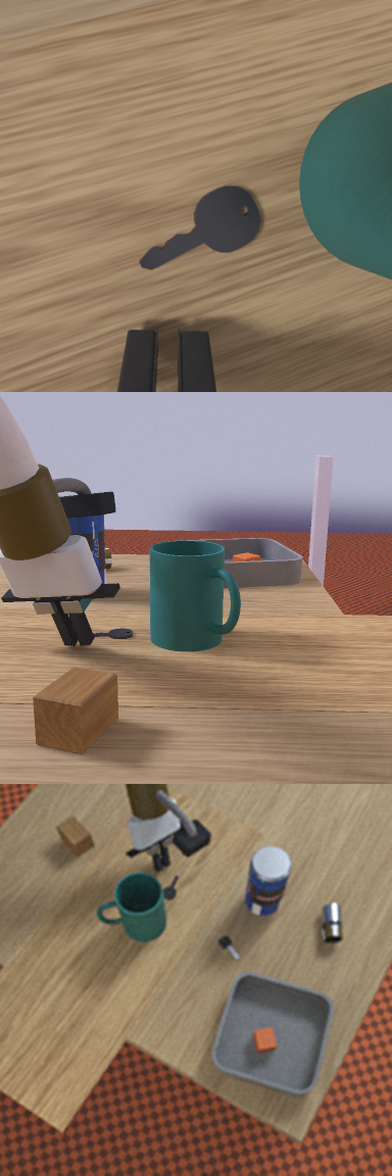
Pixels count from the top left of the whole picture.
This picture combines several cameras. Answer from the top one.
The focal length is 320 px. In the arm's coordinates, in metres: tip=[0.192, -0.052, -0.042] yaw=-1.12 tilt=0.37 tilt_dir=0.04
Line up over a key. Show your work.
Key: pixel (212, 226)
Where the gripper would land: (165, 333)
Offset right in the picture ≈ 0.017 m
Offset up in the picture ≈ 0.045 m
Picture right, in the arm's axes = (cos(yaw), sin(yaw)) = (cos(-1.12), sin(-1.12)) = (0.436, -0.900)
Picture up, in the arm's axes = (-sin(yaw), cos(yaw)) = (0.900, 0.436)
Move = offset right × picture right + offset up × picture up = 0.017 × (0.436, -0.900) + 0.045 × (0.900, 0.436) = (0.048, 0.004) m
New position = tip + move = (0.192, -0.052) + (0.048, 0.004) = (0.240, -0.048) m
Distance to move = √(0.048² + 0.004²) = 0.048 m
Lined up before the move (within 0.02 m)? 0.048 ≥ 0.02, so no
